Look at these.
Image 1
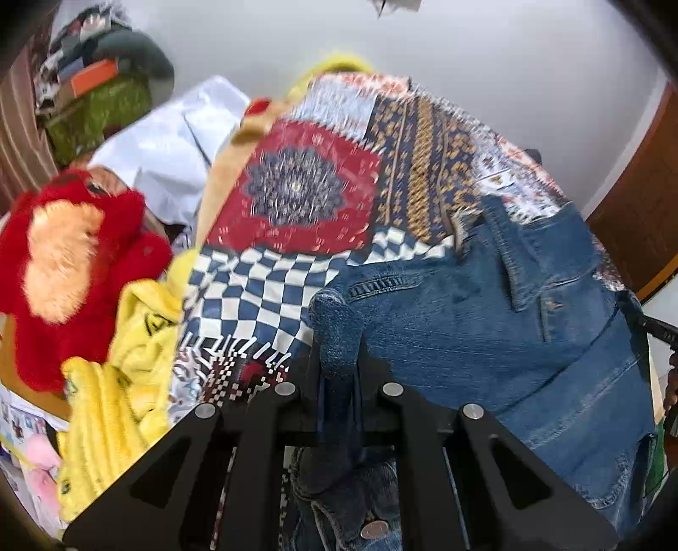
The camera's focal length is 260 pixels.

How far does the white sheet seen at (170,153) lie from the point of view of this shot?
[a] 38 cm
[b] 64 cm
[a] 38 cm
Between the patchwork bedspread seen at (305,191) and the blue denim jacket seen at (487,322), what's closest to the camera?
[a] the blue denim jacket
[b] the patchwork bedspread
[a] the blue denim jacket
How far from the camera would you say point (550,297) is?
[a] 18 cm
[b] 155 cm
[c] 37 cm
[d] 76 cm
[a] 18 cm
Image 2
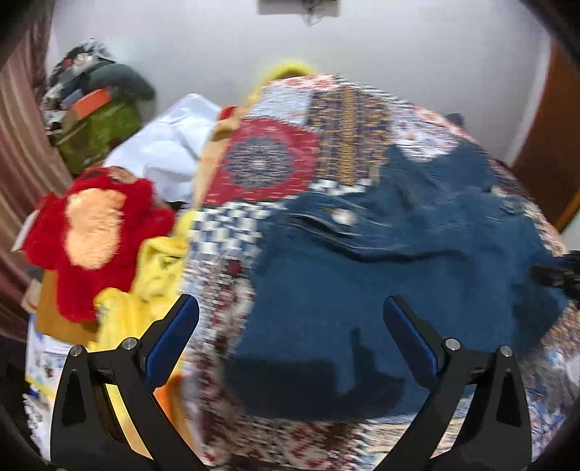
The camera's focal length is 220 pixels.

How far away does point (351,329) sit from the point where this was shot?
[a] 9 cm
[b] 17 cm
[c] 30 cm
[b] 17 cm
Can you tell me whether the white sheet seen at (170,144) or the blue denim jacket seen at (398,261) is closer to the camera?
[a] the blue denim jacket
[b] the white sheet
[a] the blue denim jacket
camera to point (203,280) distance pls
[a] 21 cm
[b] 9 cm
[a] 21 cm
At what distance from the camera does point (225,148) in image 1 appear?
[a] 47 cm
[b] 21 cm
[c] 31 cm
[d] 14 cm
[c] 31 cm
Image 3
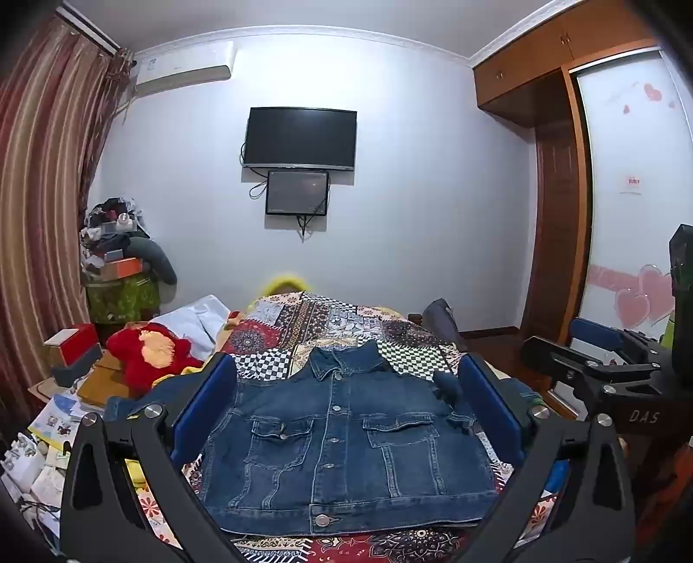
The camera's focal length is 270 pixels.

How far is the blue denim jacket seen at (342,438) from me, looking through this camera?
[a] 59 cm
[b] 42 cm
[b] 42 cm
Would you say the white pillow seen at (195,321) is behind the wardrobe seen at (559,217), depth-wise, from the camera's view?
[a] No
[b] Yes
[a] No
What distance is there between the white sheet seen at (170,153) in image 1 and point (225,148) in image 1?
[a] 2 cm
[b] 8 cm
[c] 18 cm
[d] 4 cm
[c] 18 cm
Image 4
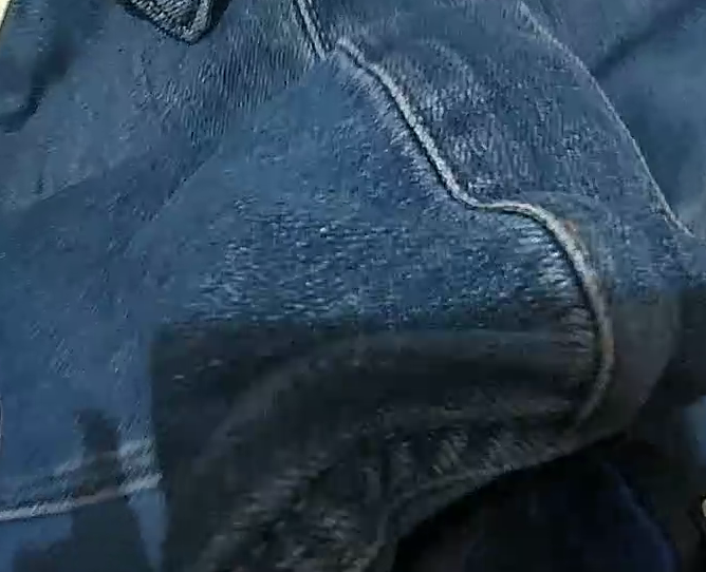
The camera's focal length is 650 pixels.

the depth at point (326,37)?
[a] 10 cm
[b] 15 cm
[b] 15 cm
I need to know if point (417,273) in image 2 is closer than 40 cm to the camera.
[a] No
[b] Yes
[b] Yes
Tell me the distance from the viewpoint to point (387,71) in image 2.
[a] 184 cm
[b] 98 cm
[b] 98 cm
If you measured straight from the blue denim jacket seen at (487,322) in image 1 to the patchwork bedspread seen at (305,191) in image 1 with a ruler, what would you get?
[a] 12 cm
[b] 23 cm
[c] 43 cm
[b] 23 cm
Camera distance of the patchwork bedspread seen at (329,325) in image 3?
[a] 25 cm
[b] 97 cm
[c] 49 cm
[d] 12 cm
[b] 97 cm
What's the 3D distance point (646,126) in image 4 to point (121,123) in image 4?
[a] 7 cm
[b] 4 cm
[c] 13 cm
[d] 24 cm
[c] 13 cm
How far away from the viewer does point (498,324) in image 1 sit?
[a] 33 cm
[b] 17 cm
[b] 17 cm
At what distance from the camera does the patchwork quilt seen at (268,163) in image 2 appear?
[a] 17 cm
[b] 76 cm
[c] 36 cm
[c] 36 cm
